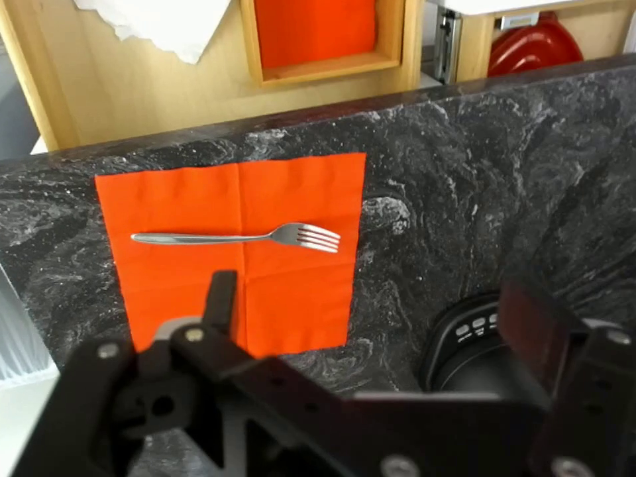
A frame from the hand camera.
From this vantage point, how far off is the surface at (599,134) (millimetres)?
approximately 517 millimetres
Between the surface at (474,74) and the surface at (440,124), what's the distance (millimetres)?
approximately 117 millimetres
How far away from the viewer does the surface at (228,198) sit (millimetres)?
approximately 444 millimetres
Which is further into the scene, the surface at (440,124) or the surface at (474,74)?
the surface at (474,74)
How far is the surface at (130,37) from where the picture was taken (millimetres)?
approximately 487 millimetres
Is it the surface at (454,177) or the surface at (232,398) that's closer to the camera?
the surface at (232,398)
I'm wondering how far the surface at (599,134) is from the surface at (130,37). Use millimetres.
approximately 488 millimetres
